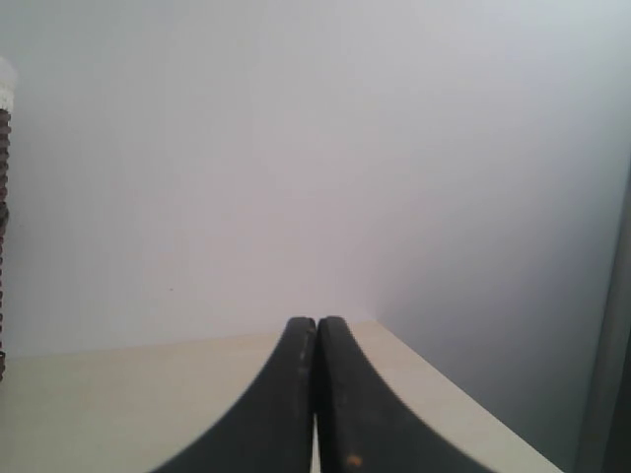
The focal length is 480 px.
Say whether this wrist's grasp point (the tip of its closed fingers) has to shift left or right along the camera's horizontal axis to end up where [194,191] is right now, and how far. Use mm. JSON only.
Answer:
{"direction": "left", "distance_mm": 160}

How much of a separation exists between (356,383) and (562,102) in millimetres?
851

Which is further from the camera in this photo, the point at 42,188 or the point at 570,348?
the point at 570,348

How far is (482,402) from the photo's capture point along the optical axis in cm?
88.3

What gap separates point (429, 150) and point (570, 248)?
0.343 metres

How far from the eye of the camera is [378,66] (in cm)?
69.7

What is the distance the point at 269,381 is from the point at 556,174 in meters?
0.860

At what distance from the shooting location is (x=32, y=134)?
1.914 ft

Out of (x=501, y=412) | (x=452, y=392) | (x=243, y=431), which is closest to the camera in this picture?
(x=243, y=431)

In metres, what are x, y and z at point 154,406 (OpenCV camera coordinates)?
(-0.174, 0.206, 0.532)

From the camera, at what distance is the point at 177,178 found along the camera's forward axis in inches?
25.34

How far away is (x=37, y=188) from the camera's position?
1.956 feet

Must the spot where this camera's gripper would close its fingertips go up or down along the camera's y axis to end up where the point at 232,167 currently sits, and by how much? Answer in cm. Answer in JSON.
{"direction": "up", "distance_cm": 10.0}

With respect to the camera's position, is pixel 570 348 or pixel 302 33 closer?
pixel 302 33

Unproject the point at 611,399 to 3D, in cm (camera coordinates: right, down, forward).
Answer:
(55.5, 34.1, 91.4)

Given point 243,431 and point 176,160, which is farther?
point 176,160

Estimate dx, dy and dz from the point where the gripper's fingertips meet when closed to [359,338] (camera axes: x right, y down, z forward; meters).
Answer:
(0.066, 0.145, 0.587)

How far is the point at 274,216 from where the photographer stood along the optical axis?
69.4 cm

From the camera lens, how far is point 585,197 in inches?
33.79

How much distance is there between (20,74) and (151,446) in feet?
1.438

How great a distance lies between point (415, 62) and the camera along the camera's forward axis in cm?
71.3

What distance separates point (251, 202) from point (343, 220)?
14.3 centimetres

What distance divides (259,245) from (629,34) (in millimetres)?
708

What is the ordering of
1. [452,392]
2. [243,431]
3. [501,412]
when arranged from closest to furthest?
1. [243,431]
2. [452,392]
3. [501,412]

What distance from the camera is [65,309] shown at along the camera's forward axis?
632 millimetres

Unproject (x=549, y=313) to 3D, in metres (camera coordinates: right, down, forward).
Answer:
(0.426, 0.176, 0.888)

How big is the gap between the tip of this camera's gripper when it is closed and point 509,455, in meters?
0.444
